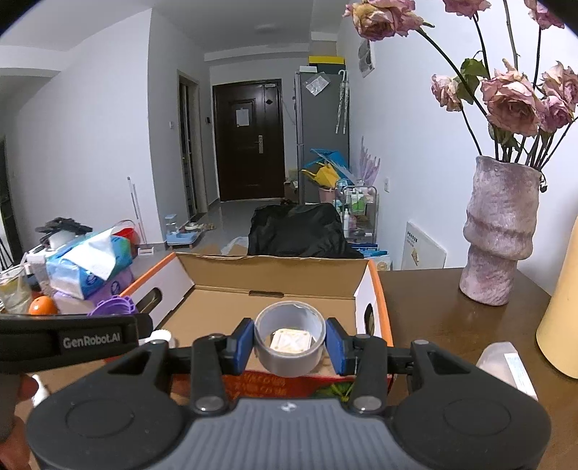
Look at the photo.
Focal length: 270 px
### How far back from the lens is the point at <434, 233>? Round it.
107 cm

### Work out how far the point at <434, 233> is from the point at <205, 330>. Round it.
107 cm

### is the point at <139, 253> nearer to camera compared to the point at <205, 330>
no

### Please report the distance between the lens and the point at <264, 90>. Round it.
387 cm

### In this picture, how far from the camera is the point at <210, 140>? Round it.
413 cm

